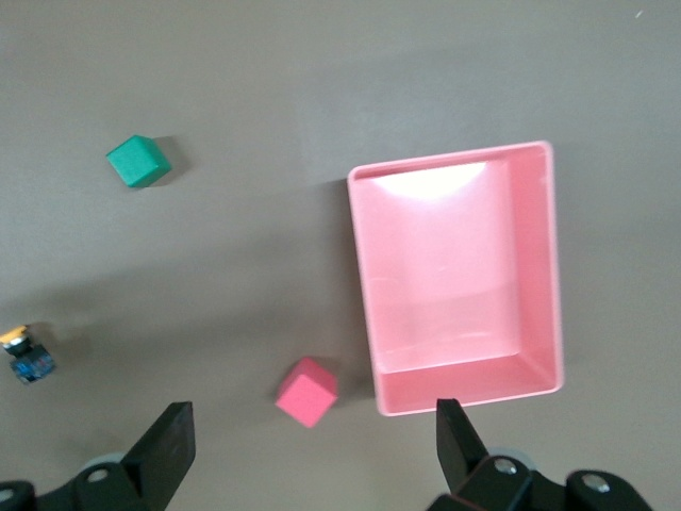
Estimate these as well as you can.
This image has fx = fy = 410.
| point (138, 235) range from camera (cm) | 58.1 |
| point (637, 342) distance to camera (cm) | 62.7 |
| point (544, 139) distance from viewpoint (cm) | 56.9 |
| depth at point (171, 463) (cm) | 13.0 |
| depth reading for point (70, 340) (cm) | 60.7 |
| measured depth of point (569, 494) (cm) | 9.6 |
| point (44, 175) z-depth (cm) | 56.3 |
